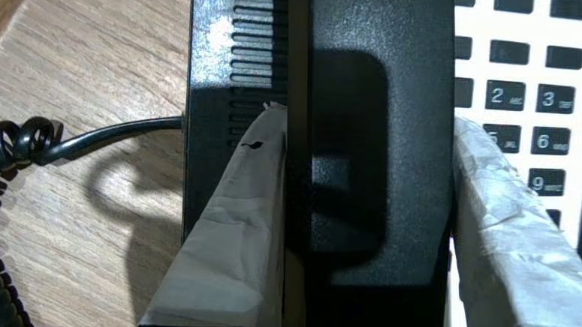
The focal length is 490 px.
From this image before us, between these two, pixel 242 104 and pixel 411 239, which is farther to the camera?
pixel 242 104

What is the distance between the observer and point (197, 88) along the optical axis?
0.439 feet

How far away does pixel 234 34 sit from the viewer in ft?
0.44

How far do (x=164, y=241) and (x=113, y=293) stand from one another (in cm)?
2.8

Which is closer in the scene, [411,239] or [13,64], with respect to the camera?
[411,239]

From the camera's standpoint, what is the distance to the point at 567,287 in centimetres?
6.5

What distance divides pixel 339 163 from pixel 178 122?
11.3 cm

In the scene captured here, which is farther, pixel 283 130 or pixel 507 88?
pixel 507 88

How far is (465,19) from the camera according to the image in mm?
166

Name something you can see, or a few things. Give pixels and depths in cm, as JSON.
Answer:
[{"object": "phone handset", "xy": [375, 59], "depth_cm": 8.9}]

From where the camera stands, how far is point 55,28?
0.628ft

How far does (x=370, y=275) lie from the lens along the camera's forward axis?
90 millimetres

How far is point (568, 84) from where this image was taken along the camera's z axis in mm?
176

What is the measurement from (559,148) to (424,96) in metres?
0.12

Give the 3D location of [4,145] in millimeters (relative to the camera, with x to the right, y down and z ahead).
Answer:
(-101, -6, 180)

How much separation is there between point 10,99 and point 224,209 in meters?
0.14

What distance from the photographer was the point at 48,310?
193 millimetres

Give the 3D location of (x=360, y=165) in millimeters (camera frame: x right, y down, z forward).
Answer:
(13, 0, 90)
